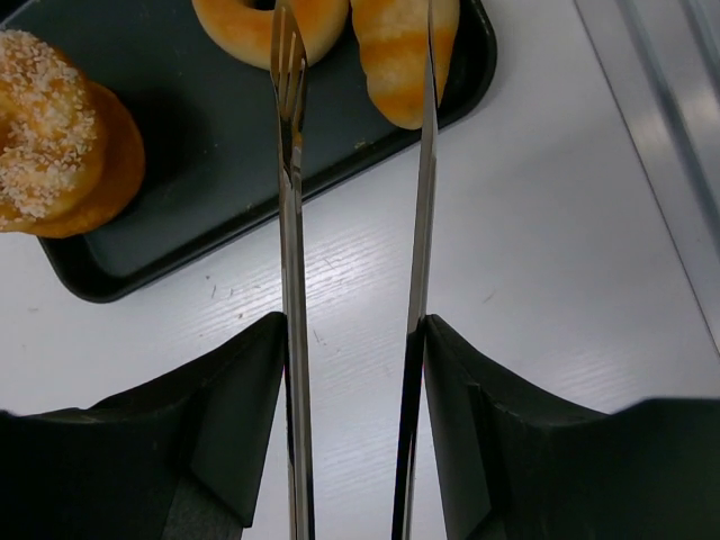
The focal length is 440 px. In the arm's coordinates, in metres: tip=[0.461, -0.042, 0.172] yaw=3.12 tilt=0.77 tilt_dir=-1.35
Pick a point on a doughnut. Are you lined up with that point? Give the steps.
Doughnut: pixel (242, 23)
Where the gripper would land if lowered straight down: (413, 267)
Offset right in the image ≈ -0.096 m
Offset up in the image ≈ 0.146 m
Image right, in the arm's axes = (cos(yaw), sin(yaw)) = (cos(3.12), sin(3.12)) = (-1.000, 0.022)
Image up, in the arm's axes = (-sin(yaw), cos(yaw)) = (-0.022, -1.000)
Move = offset right × image right + offset up × image up = -0.096 × (-1.000, 0.022) + 0.146 × (-0.022, -1.000) = (0.093, -0.148) m
Goal = tip + move = (0.461, -0.042) + (0.093, -0.148) = (0.554, -0.190) m
Length of the move = √(0.093² + (-0.148)²) = 0.175 m
Lined up (within 0.02 m)? 0.175 ≥ 0.02, so no
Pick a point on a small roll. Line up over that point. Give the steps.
Small roll: pixel (394, 57)
Where the gripper would land if lowered straight down: (413, 267)
Offset right in the image ≈ -0.006 m
Offset up in the image ≈ 0.119 m
Image right, in the arm's axes = (cos(yaw), sin(yaw)) = (cos(3.12), sin(3.12)) = (-1.000, 0.022)
Image up, in the arm's axes = (-sin(yaw), cos(yaw)) = (-0.022, -1.000)
Move = offset right × image right + offset up × image up = -0.006 × (-1.000, 0.022) + 0.119 × (-0.022, -1.000) = (0.003, -0.119) m
Goal = tip + move = (0.461, -0.042) + (0.003, -0.119) = (0.464, -0.161) m
Length of the move = √(0.003² + (-0.119)²) = 0.119 m
Lined up to begin with (within 0.02 m)? 0.119 ≥ 0.02, so no
